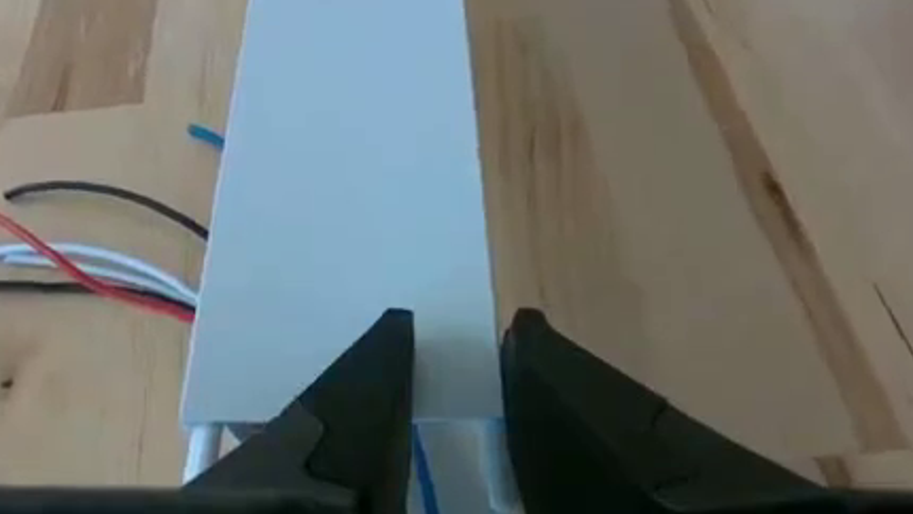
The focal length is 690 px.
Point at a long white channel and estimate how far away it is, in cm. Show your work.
Position in the image: (349, 115)
Edges: (210, 240), (482, 212)
Size in the image = sqrt((482 - 210)**2 + (240 - 212)**2) = 273 px
Physical size ~ 4.3 cm
Distance from the camera = focal length * physical size / size in the image = 690 * 4.3 / 273 = 10.9 cm
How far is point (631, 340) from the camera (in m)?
0.128
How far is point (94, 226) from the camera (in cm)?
14.8
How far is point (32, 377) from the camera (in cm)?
13.3
